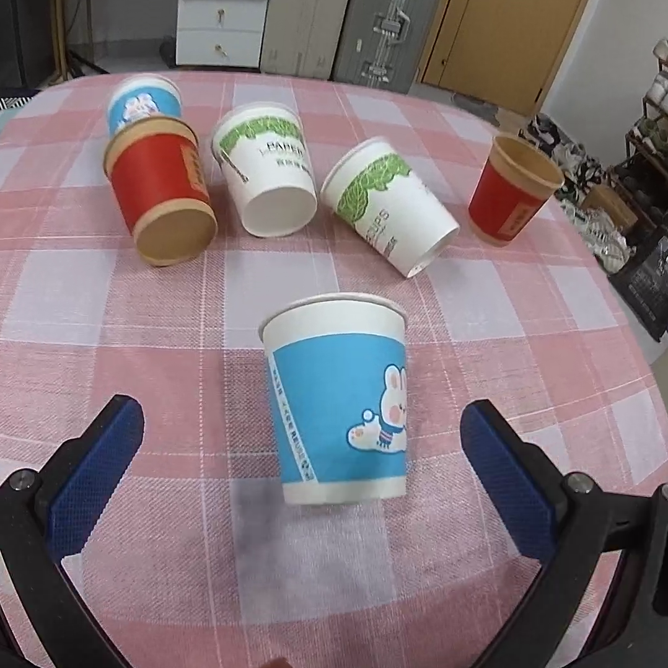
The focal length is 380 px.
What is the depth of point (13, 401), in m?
0.170
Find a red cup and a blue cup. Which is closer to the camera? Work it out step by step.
Red cup: pixel (519, 178), depth ≈ 26.8 cm
Blue cup: pixel (336, 360), depth ≈ 15.5 cm
Compare the depths: 15.5 < 26.8
Closer to the camera: blue cup
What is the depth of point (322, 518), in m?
0.170
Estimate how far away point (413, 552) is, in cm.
16.2
